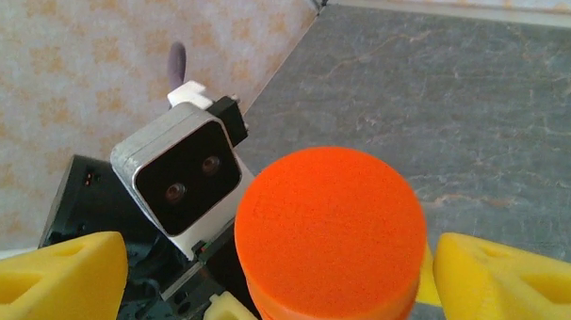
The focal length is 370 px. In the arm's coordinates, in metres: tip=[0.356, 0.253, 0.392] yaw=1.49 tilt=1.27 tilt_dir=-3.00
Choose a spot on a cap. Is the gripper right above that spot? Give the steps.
Cap: pixel (330, 230)
Spot straight below the gripper: (281, 250)
Gap right in the picture ≈ 0.013 m
Gap up in the picture ≈ 0.002 m
Picture right, in the arm's axes = (cos(yaw), sin(yaw)) = (cos(1.49), sin(1.49)) = (0.081, 0.997)
Picture up, in the arm's axes = (-sin(yaw), cos(yaw)) = (-0.997, 0.081)
Move = gap right * picture right + gap up * picture up = 0.013 * (0.081, 0.997) + 0.002 * (-0.997, 0.081) = (-0.001, 0.013) m
Goal = tip + move = (0.356, 0.253) + (-0.001, 0.013) = (0.355, 0.266) m
Length of the move = sqrt((-0.001)^2 + 0.013^2) = 0.013 m
Lined up (within 0.02 m)? 0.013 < 0.02, so yes
